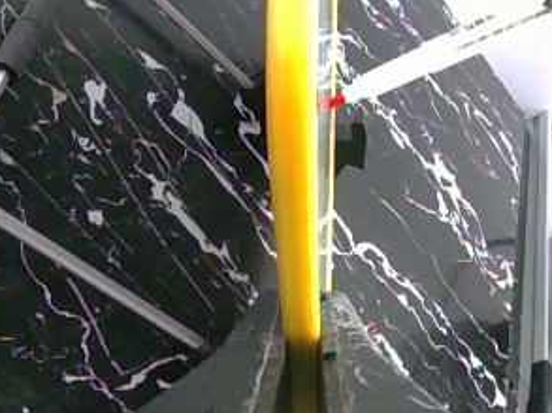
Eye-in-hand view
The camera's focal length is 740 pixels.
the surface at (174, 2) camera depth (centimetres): 36
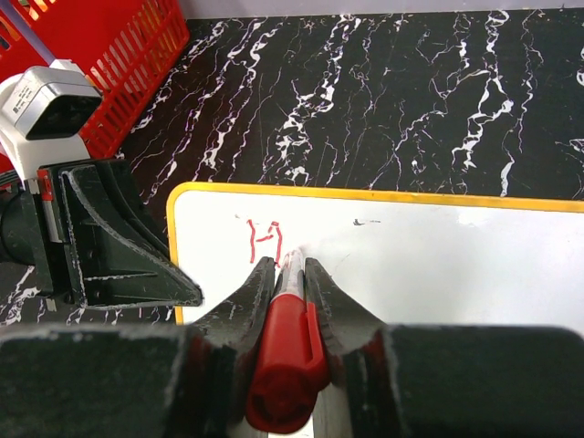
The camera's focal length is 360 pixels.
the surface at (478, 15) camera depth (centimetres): 50
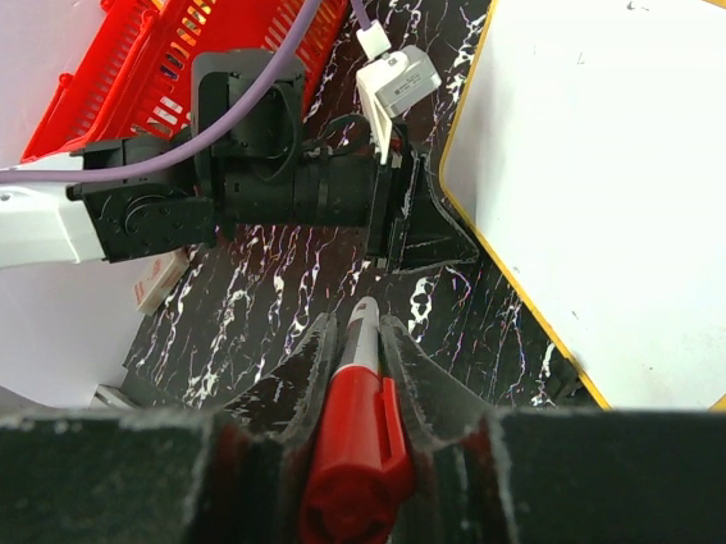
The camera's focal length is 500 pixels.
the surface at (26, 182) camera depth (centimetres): 30
